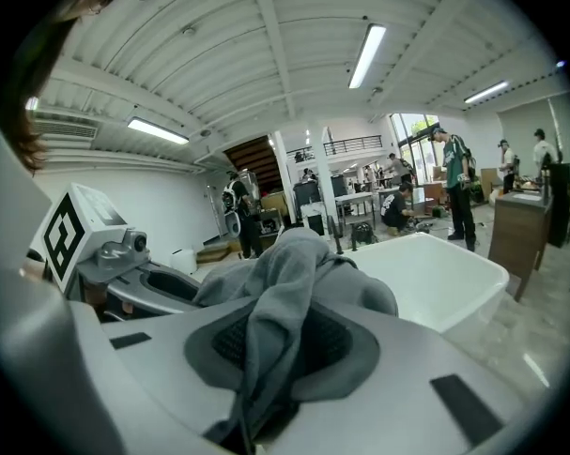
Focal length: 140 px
Is the separation between point (240, 144) and the camera under 700 centimetres? Answer in JSON. -> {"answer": true}
Compare the depth of point (385, 215) and point (272, 198). Which is farther? Answer in JSON. -> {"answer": "point (272, 198)"}
What depth does the camera see point (315, 104) at, in cm? No need to be exact. Answer in JSON. -> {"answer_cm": 238}
how far away is point (168, 164) from the camera in this shot
In cm, please. No need to be exact. Answer in JSON. -> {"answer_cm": 248}
Straight-line distance, point (385, 215) to point (209, 266), in cm? No need to be exact. Answer in JSON. -> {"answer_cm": 357}
